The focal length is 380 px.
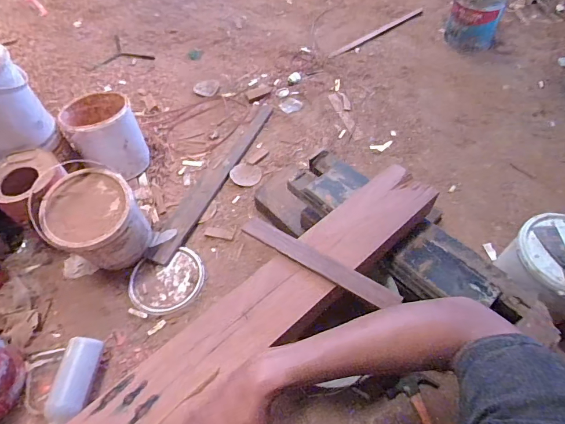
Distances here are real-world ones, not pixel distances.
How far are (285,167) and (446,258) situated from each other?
57.0cm

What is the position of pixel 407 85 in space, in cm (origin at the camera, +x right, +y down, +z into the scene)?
(43.9, -44.6, 131.8)

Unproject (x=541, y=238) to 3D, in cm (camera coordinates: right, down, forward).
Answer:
(51.5, 5.2, 73.5)

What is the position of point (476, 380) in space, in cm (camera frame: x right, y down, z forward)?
(16.9, 14.7, 32.3)

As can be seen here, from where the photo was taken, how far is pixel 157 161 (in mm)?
1144

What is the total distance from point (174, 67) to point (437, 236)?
3.866 feet

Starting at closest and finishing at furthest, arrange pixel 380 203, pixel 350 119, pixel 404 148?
pixel 380 203 → pixel 404 148 → pixel 350 119

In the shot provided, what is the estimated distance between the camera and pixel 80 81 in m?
1.397

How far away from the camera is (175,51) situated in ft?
4.966

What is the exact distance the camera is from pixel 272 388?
35.0 centimetres

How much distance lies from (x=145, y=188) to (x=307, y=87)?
0.652 meters

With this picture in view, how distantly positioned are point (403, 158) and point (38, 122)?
3.149 ft

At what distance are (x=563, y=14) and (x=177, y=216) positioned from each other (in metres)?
1.833

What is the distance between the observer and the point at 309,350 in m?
0.373

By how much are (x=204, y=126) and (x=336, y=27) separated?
788 mm

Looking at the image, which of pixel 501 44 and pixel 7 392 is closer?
pixel 7 392

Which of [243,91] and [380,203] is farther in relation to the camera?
[243,91]

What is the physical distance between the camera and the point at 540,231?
740 mm

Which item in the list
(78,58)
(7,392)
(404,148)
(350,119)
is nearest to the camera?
(7,392)

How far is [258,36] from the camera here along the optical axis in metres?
1.564

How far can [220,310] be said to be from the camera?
22.44 inches

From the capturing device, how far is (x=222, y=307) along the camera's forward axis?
573 mm
